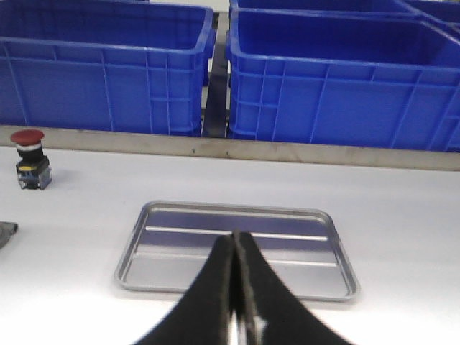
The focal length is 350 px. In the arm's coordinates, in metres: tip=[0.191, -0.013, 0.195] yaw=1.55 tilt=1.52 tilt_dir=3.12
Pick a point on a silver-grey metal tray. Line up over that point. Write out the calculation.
Silver-grey metal tray: at (175, 233)
Spot straight below the gripper: below the picture
Gap right in the picture ≈ -0.056 m
Gap up in the picture ≈ 0.250 m
Picture right, in the arm's axes = (cos(yaw), sin(yaw)) = (cos(1.55), sin(1.55)) = (0.021, 1.000)
Picture up, in the arm's axes = (-sin(yaw), cos(yaw)) = (-1.000, 0.021)
Move = gap right × picture right + gap up × picture up = -0.056 × (0.021, 1.000) + 0.250 × (-1.000, 0.021) = (-0.251, -0.051) m
New position = tip + move = (0.191, -0.013) + (-0.251, -0.051) = (-0.060, -0.064) m
Length of the move = √((-0.251)² + (-0.051)²) = 0.256 m
Lined up already (within 0.02 m)? 0.256 ≥ 0.02, so no
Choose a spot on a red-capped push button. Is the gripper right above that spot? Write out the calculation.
Red-capped push button: at (27, 136)
Spot straight below the gripper: below the picture
Gap right in the picture ≈ -0.256 m
Gap up in the picture ≈ 0.334 m
Picture right, in the arm's axes = (cos(yaw), sin(yaw)) = (cos(1.55), sin(1.55)) = (0.021, 1.000)
Picture up, in the arm's axes = (-sin(yaw), cos(yaw)) = (-1.000, 0.021)
Move = gap right × picture right + gap up × picture up = -0.256 × (0.021, 1.000) + 0.334 × (-1.000, 0.021) = (-0.339, -0.249) m
New position = tip + move = (0.191, -0.013) + (-0.339, -0.249) = (-0.148, -0.262) m
Length of the move = √((-0.339)² + (-0.249)²) = 0.421 m
Lined up (within 0.02 m)? 0.421 ≥ 0.02, so no
